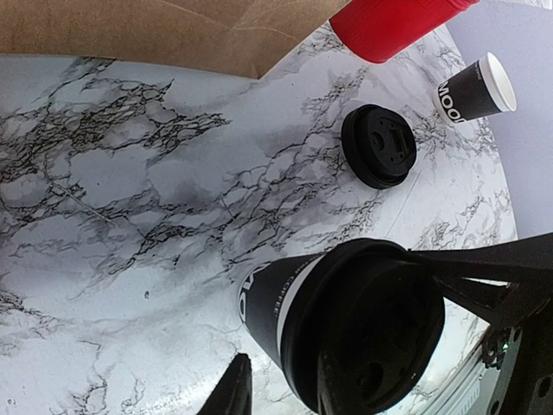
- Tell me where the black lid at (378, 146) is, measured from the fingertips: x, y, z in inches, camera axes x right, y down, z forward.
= [3.7, -4.6, 6.9]
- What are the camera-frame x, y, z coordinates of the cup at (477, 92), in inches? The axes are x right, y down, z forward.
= [10.2, -6.3, 12.0]
